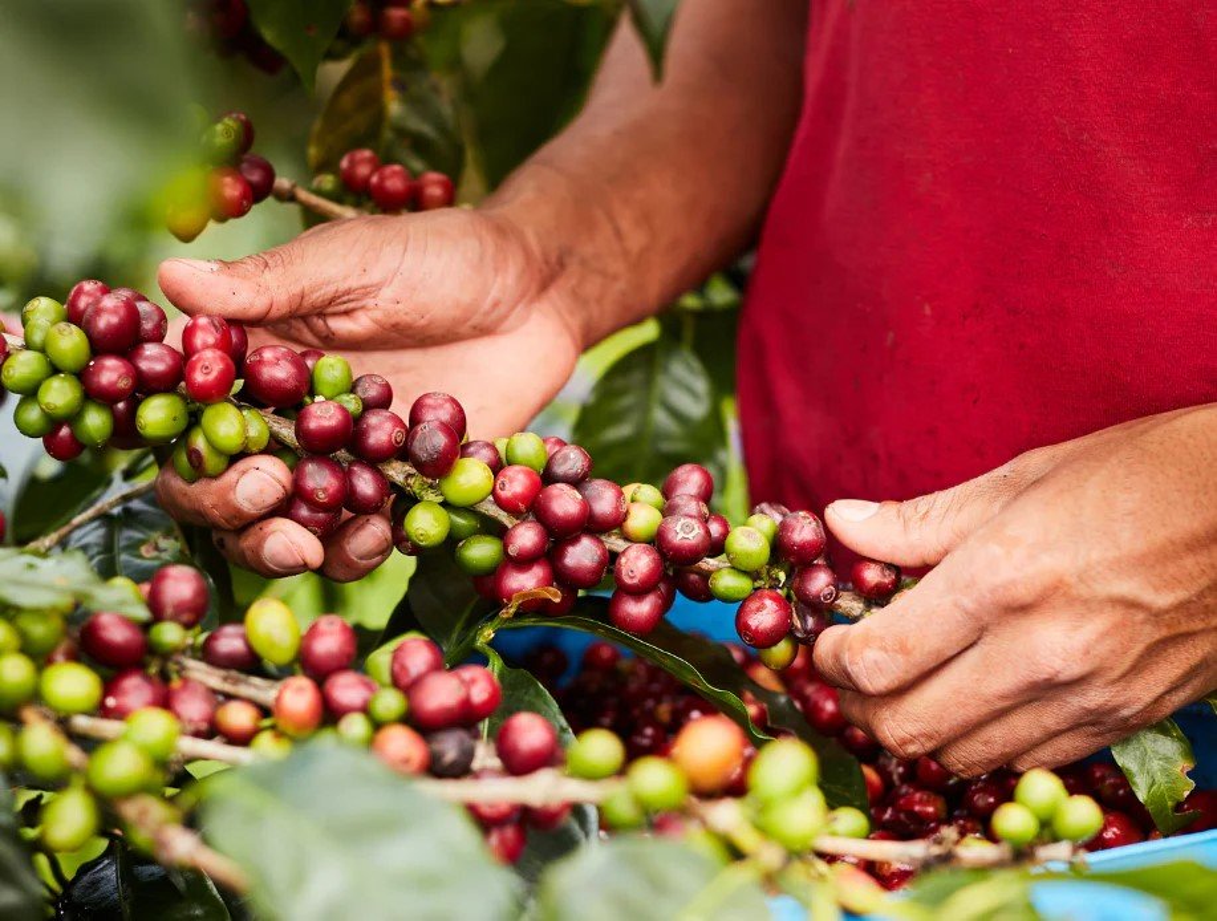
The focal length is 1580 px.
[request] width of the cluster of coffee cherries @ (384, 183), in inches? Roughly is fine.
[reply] Something like 2 inches.
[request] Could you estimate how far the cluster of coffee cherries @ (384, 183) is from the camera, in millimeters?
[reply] Roughly 545 millimeters.
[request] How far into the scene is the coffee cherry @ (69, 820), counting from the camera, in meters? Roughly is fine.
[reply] 0.32 meters.
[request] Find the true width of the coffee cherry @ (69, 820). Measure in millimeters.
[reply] Roughly 14 millimeters.
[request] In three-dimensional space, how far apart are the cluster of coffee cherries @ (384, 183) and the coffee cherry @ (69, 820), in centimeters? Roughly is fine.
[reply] Just about 28 centimeters.
